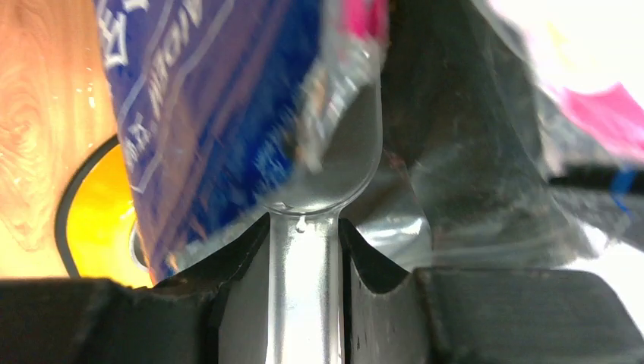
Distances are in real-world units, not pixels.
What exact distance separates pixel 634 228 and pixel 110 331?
0.408ft

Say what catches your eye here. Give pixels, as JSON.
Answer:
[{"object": "bag", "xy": [213, 114]}, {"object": "clear plastic scoop", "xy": [305, 288]}]

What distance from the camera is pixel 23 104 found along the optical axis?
0.732ft

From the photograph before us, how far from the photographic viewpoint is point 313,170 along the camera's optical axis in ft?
0.409

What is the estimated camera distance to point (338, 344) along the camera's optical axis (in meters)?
0.119

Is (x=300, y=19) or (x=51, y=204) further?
(x=51, y=204)

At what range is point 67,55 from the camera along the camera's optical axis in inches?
9.02

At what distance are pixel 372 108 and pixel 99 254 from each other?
0.312 m

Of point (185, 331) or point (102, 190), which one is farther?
point (102, 190)

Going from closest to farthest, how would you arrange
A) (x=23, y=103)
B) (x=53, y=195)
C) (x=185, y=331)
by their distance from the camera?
1. (x=185, y=331)
2. (x=23, y=103)
3. (x=53, y=195)

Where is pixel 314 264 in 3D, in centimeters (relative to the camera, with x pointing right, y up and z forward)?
(-0.2, -3.2, 12.2)

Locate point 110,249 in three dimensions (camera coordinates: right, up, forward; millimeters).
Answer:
(-200, -67, 311)

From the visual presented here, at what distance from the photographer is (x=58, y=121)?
0.245 m

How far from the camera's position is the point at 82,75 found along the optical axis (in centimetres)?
24.3

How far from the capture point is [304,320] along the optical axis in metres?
0.119

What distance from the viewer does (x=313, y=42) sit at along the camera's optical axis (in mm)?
116

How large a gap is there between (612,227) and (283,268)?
10.5 centimetres

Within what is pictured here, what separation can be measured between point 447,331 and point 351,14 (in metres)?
0.114
